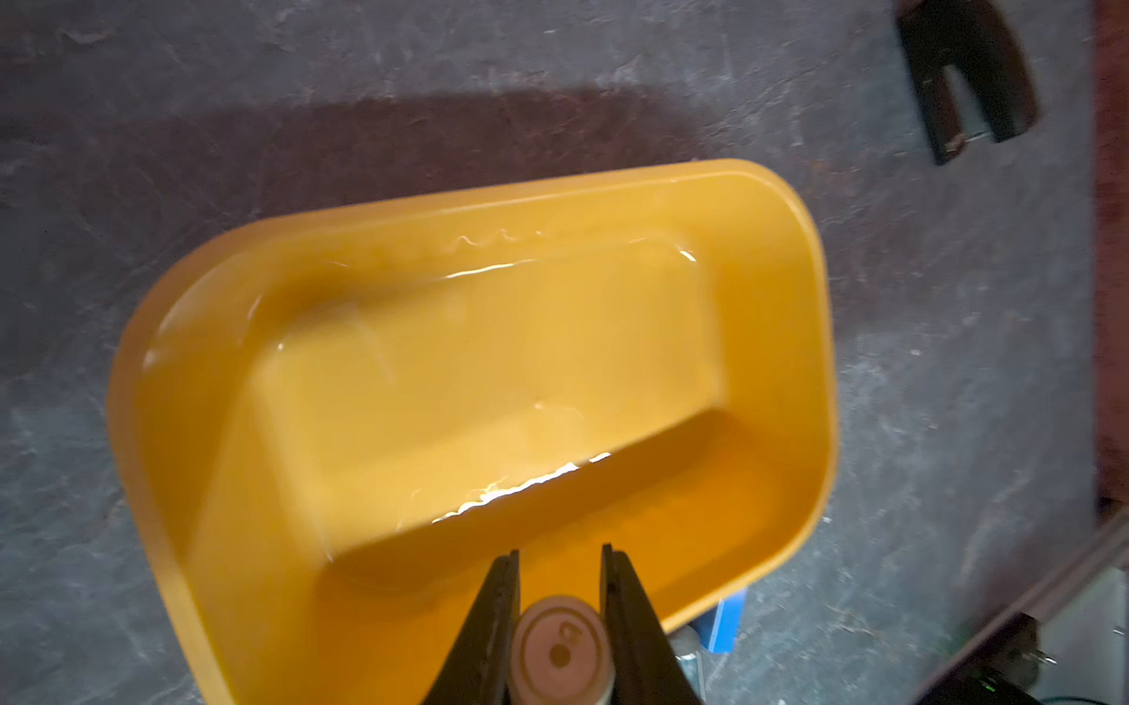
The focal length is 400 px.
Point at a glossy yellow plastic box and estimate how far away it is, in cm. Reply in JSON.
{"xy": [413, 385], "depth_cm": 17.7}
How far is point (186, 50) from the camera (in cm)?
14.6
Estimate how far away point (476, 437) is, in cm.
18.9
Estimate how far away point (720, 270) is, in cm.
21.5
